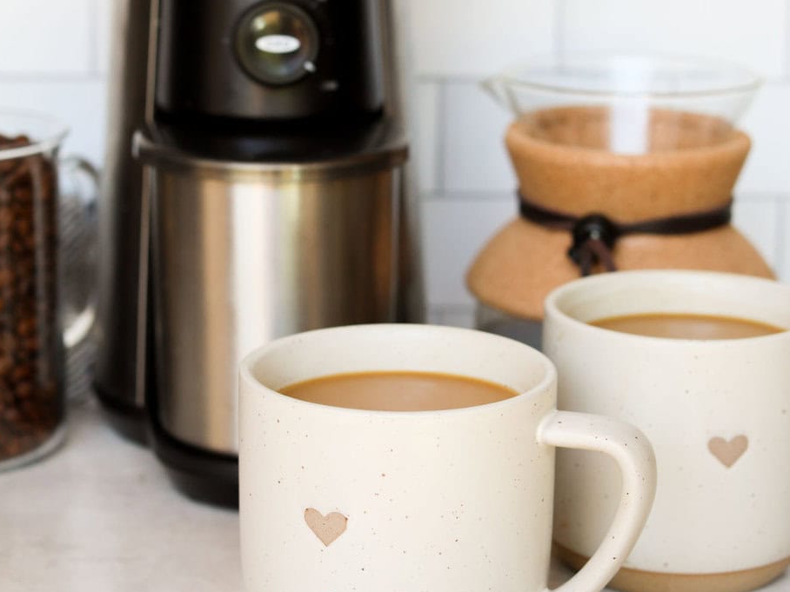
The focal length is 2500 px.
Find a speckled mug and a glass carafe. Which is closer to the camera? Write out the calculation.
Speckled mug: at (412, 510), depth ≈ 86.5 cm
Glass carafe: at (615, 176), depth ≈ 105.6 cm
Compare the depths: 86.5 < 105.6
Closer: speckled mug
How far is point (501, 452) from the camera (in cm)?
87.3
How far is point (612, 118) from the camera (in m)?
1.136
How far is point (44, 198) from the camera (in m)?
1.100
